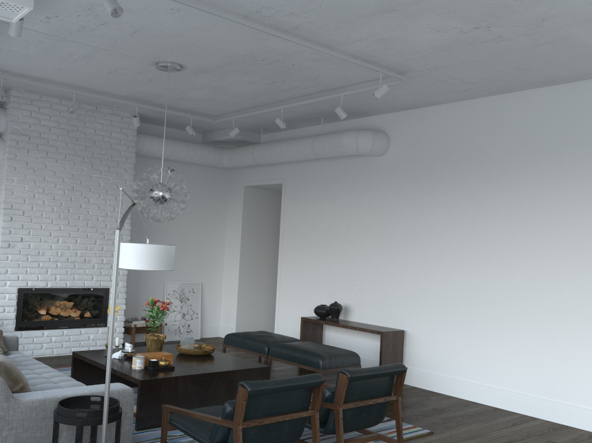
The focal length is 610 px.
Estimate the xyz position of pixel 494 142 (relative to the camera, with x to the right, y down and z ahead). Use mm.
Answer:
(2083, -837, 6469)

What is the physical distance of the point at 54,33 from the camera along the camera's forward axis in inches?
204

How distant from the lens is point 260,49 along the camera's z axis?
5.34 meters

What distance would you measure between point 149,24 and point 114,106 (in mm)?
3335

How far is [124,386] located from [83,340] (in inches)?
164

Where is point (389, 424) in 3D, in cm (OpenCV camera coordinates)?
(81, 176, 534)

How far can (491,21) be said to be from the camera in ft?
14.7

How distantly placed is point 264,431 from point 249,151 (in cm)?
566

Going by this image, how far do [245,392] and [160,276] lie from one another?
5887 mm

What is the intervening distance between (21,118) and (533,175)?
19.0ft

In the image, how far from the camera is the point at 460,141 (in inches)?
267

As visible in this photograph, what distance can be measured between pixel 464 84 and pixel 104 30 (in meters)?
3.47

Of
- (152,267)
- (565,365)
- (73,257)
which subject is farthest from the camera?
(73,257)

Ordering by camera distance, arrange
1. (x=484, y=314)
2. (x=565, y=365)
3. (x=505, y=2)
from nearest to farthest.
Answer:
(x=505, y=2) < (x=565, y=365) < (x=484, y=314)

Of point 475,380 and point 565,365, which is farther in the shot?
point 475,380

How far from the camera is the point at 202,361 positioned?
564cm

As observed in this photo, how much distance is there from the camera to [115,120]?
26.4 feet

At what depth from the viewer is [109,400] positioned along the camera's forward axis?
12.0 feet

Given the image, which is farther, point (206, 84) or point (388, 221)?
point (388, 221)

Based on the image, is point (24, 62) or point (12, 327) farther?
point (12, 327)

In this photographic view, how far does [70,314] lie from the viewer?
25.1ft

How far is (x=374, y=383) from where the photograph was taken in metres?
4.38

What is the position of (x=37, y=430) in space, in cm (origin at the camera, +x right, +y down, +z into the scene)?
(-150, 122, 353)
